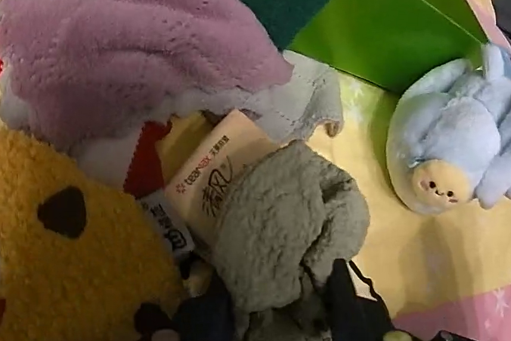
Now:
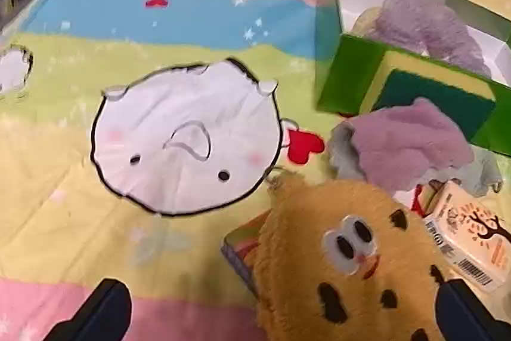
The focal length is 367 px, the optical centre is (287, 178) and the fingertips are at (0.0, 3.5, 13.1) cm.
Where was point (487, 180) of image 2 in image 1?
[315, 115]
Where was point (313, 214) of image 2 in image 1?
out of view
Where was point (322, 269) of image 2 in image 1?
out of view
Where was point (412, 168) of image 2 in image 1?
[132, 92]
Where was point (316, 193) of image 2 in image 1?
out of view
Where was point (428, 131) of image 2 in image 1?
[176, 17]
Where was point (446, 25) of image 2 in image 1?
out of view
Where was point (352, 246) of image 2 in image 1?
out of view
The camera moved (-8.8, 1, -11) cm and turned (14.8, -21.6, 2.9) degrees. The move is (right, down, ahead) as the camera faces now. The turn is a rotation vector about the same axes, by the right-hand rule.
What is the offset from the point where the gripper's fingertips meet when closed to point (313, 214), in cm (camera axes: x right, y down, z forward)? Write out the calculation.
In image 1: out of view, so can't triangulate
Depth ≈ 17.8 cm
Right of the camera = (x - centre x) * depth / focal length = (313 - 287) * 17.8 / 367 = 1.3 cm
Down from the camera = (y - centre y) * depth / focal length = (214 - 178) * 17.8 / 367 = 1.7 cm
Offset = (right, down, depth) - fingertips = (1.3, 1.7, 17.8) - (0.0, 3.5, 13.1) = (1.3, -1.8, 4.7) cm
If I closed now, would that point be between the fingertips? no
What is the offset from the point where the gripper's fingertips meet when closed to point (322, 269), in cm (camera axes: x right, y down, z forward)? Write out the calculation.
In image 1: out of view, so can't triangulate
Depth ≈ 16.3 cm
Right of the camera = (x - centre x) * depth / focal length = (322 - 287) * 16.3 / 367 = 1.6 cm
Down from the camera = (y - centre y) * depth / focal length = (269 - 178) * 16.3 / 367 = 4.0 cm
Offset = (right, down, depth) - fingertips = (1.6, 4.0, 16.3) - (0.0, 3.5, 13.1) = (1.6, 0.5, 3.2) cm
If I closed now, would that point be between the fingertips? no
